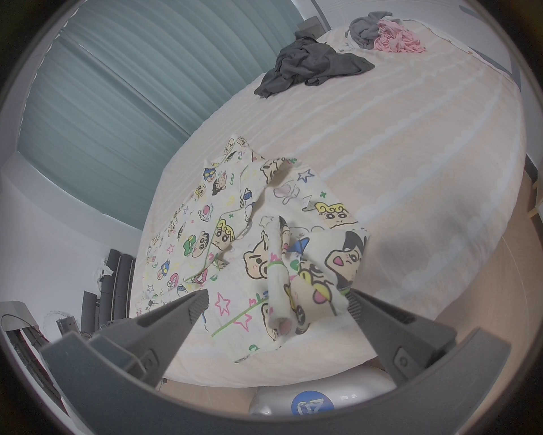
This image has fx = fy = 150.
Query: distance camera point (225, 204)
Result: Approximately 27.0cm
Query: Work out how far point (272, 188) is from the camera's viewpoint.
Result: Approximately 21.3cm
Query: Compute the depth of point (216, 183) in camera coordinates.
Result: Approximately 32.4cm
